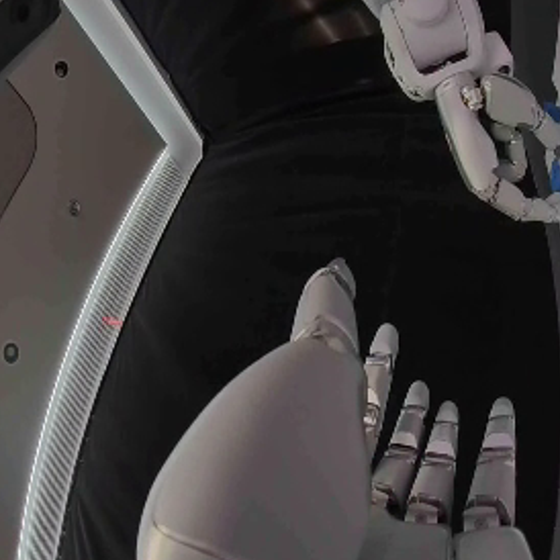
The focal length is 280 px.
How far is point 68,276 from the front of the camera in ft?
3.753

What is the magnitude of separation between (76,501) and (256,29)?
1985 mm

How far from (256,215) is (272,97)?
56.9cm

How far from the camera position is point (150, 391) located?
38.50 inches

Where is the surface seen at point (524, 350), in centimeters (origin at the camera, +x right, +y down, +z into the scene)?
(54.5, 10.6, 45.6)

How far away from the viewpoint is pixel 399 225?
0.751 metres

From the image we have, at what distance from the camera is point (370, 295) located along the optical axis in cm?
70.3

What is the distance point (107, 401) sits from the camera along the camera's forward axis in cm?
110.9

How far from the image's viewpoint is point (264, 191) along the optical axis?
1.110 m

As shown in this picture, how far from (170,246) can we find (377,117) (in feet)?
3.390

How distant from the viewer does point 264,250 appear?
0.964 metres

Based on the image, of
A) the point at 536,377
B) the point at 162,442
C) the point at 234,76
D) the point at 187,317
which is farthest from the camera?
the point at 234,76

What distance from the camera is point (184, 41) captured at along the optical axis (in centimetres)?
123.5

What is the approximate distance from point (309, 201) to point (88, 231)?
108.4cm

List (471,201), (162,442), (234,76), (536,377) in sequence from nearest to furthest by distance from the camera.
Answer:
(536,377), (471,201), (162,442), (234,76)

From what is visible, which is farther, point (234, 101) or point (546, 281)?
point (234, 101)

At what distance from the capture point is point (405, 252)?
2.317ft

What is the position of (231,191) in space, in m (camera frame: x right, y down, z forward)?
(-0.217, -0.324, 1.232)

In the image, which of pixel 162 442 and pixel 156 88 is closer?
pixel 162 442

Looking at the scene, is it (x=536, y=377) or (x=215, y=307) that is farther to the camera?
(x=215, y=307)

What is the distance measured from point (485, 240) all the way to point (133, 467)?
1.322 m

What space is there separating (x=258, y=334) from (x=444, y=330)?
0.520 meters

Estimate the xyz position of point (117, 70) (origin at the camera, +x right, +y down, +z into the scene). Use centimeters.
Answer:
(-88.5, -93.8, 124.1)
